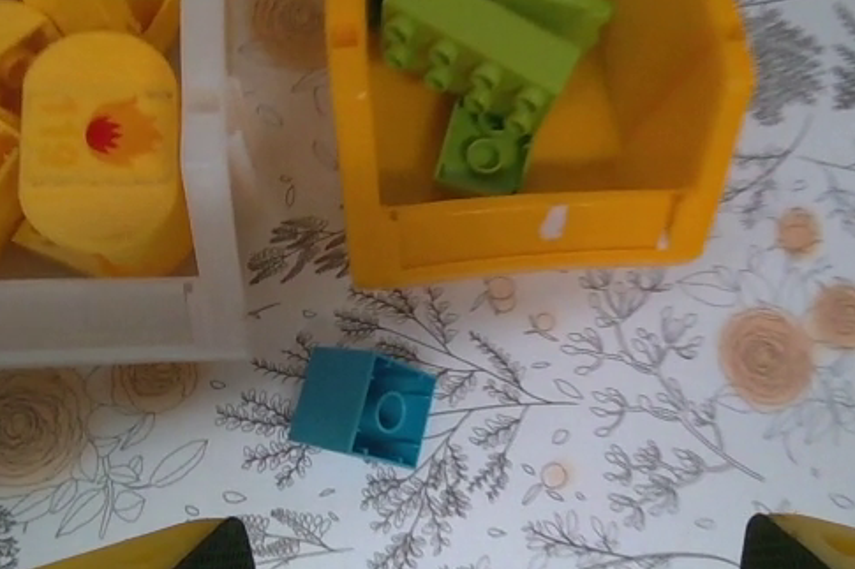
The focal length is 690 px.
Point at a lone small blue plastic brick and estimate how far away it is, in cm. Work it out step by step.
Position in the image: (364, 404)
Edge pixels: (302, 388), (427, 419)
Span in the image = √((427 − 302)² + (419 − 388)²) = 129 px
Real span ≈ 4.1 cm
Distance = focal length × real span ÷ span in the image = 690 × 4.1 ÷ 129 = 21.9 cm
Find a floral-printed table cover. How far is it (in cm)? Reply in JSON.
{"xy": [654, 457], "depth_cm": 24.9}
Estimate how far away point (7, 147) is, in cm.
19.6
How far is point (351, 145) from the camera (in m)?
0.184
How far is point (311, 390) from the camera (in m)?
0.218
